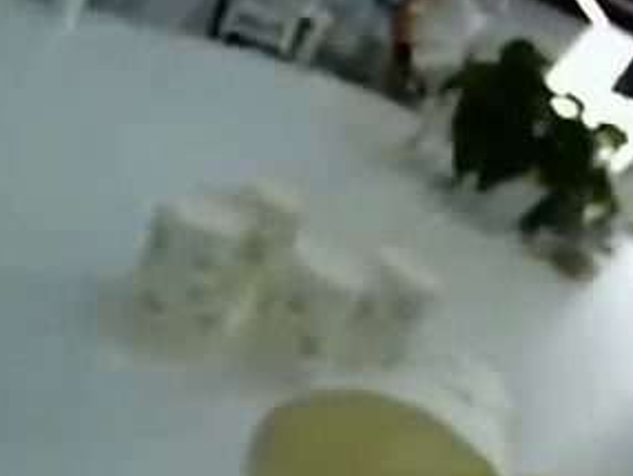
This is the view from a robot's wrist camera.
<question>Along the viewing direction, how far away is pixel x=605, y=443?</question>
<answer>362 mm</answer>
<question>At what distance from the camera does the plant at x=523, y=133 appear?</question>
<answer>692 mm</answer>
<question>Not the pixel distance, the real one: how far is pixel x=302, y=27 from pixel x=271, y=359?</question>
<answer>2840 mm</answer>
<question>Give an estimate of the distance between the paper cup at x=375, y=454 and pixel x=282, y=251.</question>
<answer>220 mm</answer>
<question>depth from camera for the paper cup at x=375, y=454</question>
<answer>102 mm</answer>
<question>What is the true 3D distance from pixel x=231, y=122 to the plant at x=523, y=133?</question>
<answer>452 mm</answer>
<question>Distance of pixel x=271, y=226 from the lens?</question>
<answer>311 mm</answer>
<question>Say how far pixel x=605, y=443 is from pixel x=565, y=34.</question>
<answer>6055 mm</answer>
